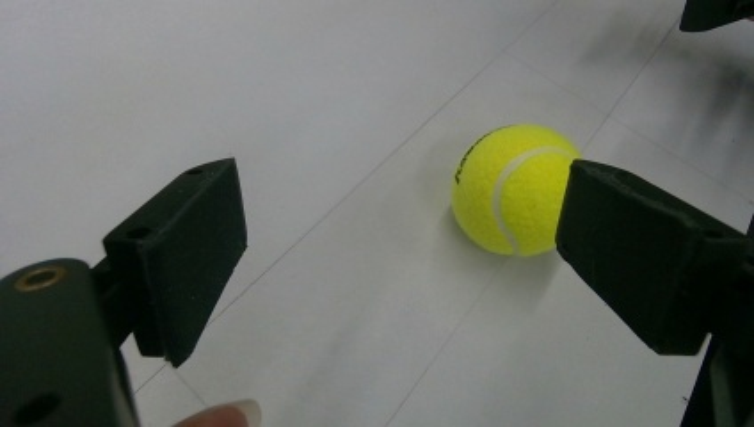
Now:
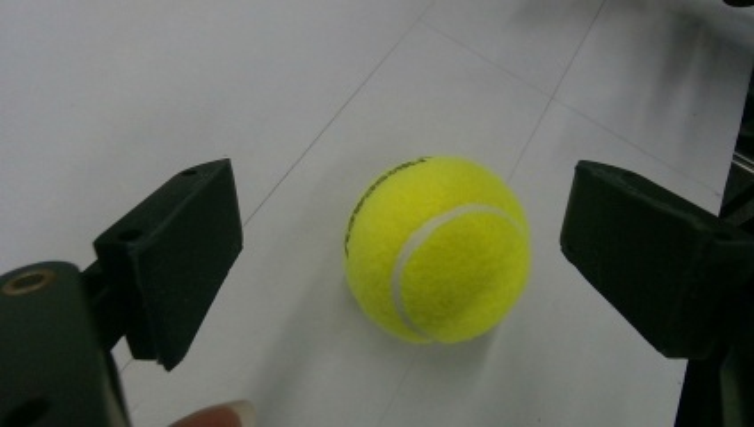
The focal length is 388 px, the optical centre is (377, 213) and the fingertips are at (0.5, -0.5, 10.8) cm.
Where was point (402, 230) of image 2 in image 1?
[505, 157]
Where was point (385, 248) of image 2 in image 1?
[491, 169]
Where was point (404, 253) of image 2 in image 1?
[506, 171]
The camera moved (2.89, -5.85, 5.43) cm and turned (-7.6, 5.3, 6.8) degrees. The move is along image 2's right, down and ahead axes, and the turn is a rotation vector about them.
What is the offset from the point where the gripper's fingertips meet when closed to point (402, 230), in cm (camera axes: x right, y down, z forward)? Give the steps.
Same point in image 1: (505, 157)
Lens distortion: small
Corrected for the turn = (505, 157) rotated by (7.6, -5.3, -6.8) degrees = (459, 92)
Shift in y = 92 - 230 = -138 px
Pixels from centre = 92 - 213 = -121 px
Depth = (focal length × move down - pixels from centre × move ahead) / shift = (388 × (-5.85) - (-121) × 5.43) / (-138) = (-2269.8 - (-657.03)) / (-138) = -1612.77 / (-138) = 11.7 cm
Right of the camera = (x - centre x) × depth / focal length = (402 - 377) × 11.7 / 388 = 0.8 cm
Down from the camera = (y - centre y) × depth / focal length = (230 - 213) × 11.7 / 388 = 0.5 cm
Offset = (right, down, depth) - fingertips = (0.8, 0.5, 11.7) - (0.5, -0.5, 10.8) = (0.3, 1.0, 0.9) cm
Between the fingers? maybe
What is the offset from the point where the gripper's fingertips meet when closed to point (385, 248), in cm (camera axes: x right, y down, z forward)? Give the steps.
Same point in image 1: (491, 169)
Lens distortion: small
Corrected for the turn = (491, 169) rotated by (7.6, -5.3, -6.8) degrees = (446, 106)
Shift in y = 106 - 248 = -142 px
Pixels from centre = 106 - 213 = -107 px
Depth = (focal length × move down - pixels from centre × move ahead) / shift = (388 × (-5.85) - (-107) × 5.43) / (-142) = (-2269.8 - (-581.01)) / (-142) = -1688.79 / (-142) = 11.9 cm
Right of the camera = (x - centre x) × depth / focal length = (385 - 377) × 11.9 / 388 = 0.2 cm
Down from the camera = (y - centre y) × depth / focal length = (248 - 213) × 11.9 / 388 = 1.1 cm
Offset = (right, down, depth) - fingertips = (0.2, 1.1, 11.9) - (0.5, -0.5, 10.8) = (-0.3, 1.6, 1.1) cm
Between the fingers? maybe
